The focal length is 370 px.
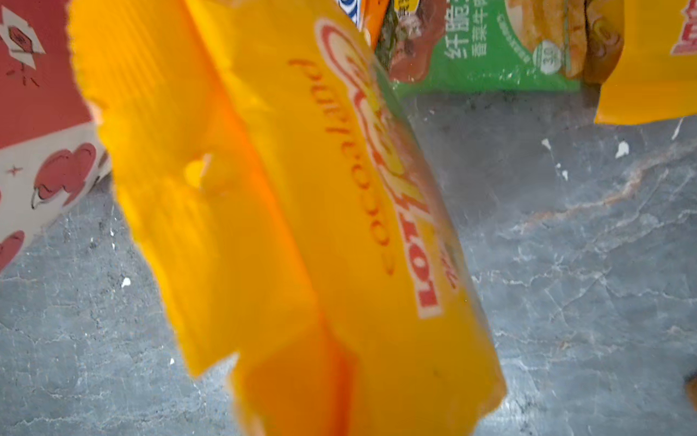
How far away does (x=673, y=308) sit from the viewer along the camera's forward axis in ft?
0.831

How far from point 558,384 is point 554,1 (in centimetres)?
25.0

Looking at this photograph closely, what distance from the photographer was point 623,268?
0.260m

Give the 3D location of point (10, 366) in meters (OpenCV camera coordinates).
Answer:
(-0.398, 0.163, 0.431)

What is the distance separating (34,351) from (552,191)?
554 mm

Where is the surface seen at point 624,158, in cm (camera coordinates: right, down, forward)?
(19.2, -4.0, 25.6)

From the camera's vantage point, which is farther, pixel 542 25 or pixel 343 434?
pixel 542 25

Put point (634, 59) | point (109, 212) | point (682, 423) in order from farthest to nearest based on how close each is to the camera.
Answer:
point (109, 212), point (682, 423), point (634, 59)

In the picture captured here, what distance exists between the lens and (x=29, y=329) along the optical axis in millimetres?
419

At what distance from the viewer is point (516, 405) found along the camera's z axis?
0.283 meters

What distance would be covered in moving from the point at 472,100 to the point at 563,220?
106 mm

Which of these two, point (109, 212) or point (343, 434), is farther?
point (109, 212)

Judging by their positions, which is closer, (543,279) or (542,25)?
(542,25)

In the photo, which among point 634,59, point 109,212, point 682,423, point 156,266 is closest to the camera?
point 156,266

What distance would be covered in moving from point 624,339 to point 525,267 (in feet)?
0.251

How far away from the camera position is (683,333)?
0.253m

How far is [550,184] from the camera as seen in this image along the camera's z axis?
26.9cm

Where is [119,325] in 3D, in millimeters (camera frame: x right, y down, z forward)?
(-239, 104, 383)

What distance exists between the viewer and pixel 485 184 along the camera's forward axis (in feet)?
0.921

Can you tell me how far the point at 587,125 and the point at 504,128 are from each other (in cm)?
5.5

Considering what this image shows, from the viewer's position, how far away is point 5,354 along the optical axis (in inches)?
17.02

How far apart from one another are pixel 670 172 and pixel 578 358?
136 mm

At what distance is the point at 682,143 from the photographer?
247 mm
